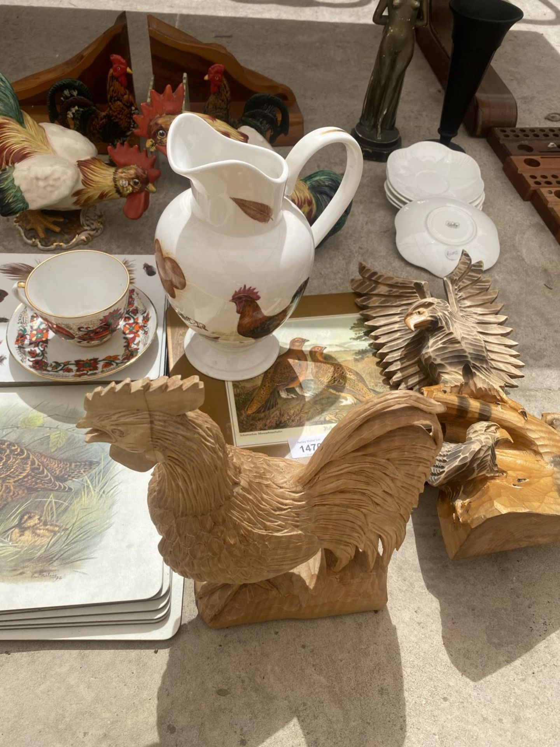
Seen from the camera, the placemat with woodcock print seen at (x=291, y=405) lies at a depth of 80 cm.
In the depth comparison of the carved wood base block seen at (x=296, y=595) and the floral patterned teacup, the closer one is the carved wood base block.
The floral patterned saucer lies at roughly 78 cm from the camera.
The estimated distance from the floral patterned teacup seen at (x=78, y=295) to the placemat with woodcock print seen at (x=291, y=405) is 24 cm.
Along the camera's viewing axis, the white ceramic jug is 68 cm out.
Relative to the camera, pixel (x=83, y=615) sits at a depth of 66 cm.
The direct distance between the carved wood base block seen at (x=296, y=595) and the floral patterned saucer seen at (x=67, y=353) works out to 32 cm.
